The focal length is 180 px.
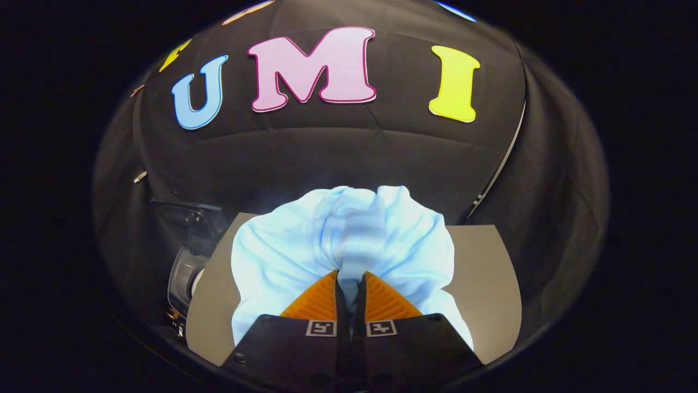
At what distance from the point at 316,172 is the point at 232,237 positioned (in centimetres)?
39.3

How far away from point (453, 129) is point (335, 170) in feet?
1.292

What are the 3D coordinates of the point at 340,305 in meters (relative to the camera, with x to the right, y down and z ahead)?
(-0.008, 0.070, 0.091)

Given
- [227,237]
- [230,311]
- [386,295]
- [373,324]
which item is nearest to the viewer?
[373,324]

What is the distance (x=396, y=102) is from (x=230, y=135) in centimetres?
51.9

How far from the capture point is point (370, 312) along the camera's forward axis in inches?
3.28

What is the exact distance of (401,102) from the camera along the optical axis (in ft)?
1.254

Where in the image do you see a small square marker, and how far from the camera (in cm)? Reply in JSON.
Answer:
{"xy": [320, 328], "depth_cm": 6.3}

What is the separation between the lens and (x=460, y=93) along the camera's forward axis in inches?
13.05

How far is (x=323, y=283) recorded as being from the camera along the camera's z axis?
119 millimetres

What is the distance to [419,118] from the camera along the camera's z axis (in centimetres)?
41.1

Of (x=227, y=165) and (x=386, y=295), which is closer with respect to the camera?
(x=386, y=295)

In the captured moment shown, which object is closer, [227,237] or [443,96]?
[227,237]

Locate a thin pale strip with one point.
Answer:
(504, 158)

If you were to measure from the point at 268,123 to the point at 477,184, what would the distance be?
29.94 inches

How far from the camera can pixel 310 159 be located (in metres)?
0.518

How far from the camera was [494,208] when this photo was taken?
1.870ft

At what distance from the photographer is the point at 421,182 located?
0.573 m

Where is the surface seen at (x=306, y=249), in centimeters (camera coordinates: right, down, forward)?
(-4.7, 5.1, 16.5)
